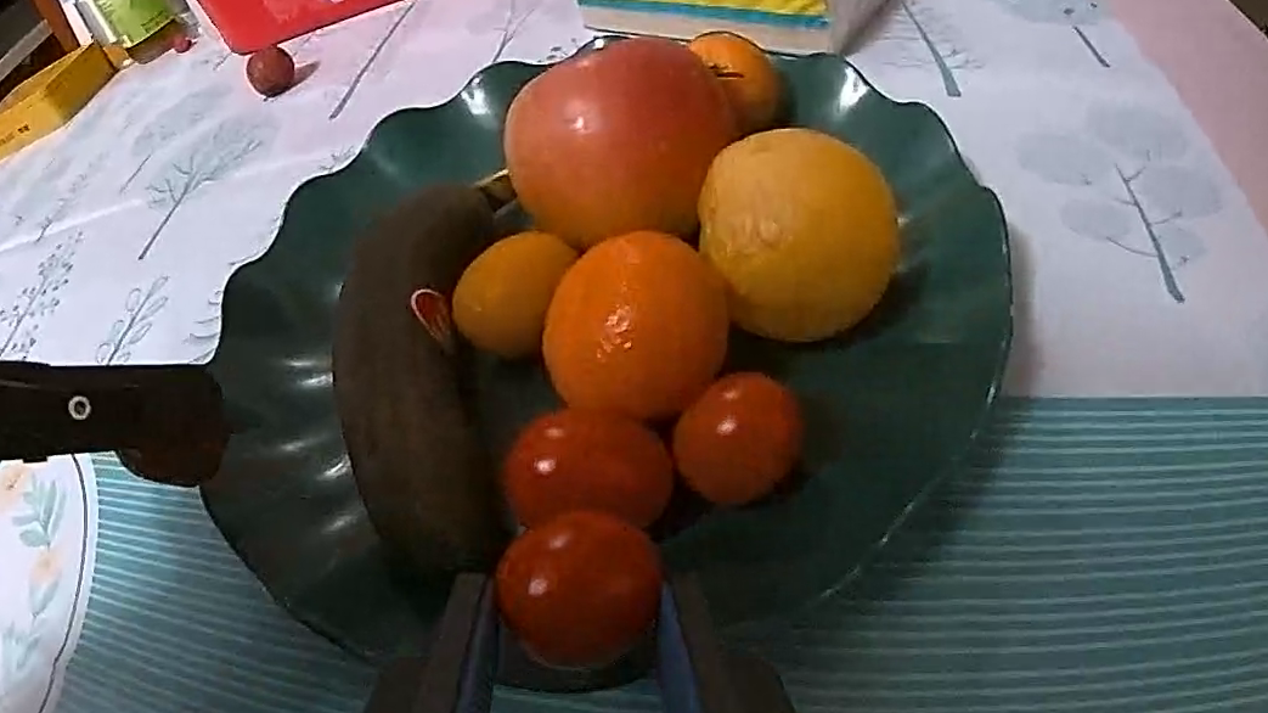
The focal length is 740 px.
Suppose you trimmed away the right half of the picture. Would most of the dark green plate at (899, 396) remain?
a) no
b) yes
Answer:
a)
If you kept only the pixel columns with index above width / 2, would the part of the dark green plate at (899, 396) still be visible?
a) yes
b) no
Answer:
a)
